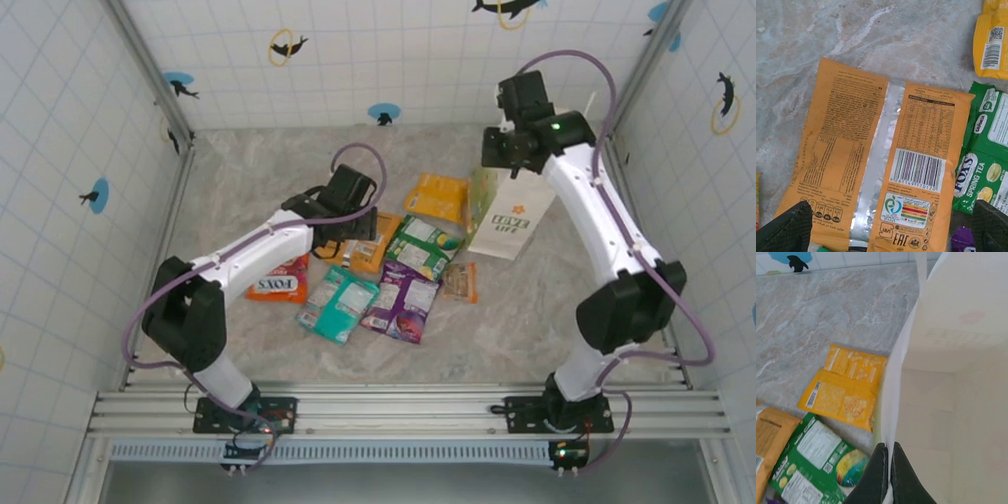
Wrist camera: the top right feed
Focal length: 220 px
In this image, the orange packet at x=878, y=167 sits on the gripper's left.
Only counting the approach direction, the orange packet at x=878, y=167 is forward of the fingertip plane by 8.6 cm.
